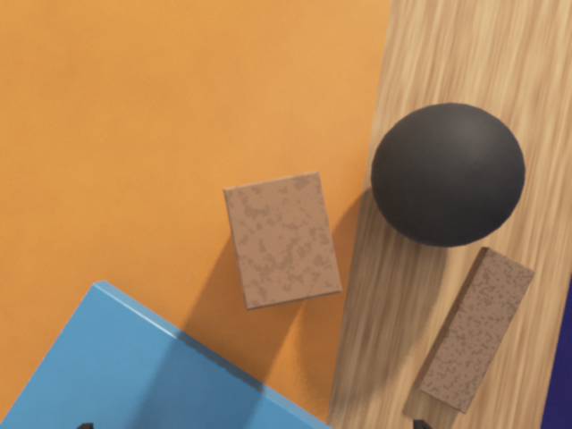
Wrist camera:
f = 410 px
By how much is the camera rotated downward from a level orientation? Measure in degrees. 88
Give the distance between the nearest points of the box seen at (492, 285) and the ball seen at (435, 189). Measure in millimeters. 18
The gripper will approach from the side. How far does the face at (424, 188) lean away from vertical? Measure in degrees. 54
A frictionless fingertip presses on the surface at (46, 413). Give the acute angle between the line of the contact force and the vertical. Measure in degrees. 0
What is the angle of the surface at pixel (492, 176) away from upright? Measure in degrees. 79
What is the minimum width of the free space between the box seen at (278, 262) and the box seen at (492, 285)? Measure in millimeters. 63
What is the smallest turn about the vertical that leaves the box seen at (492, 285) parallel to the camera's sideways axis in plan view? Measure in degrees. 62
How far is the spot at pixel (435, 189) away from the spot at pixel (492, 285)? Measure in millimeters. 73
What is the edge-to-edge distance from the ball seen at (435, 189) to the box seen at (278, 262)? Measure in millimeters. 26
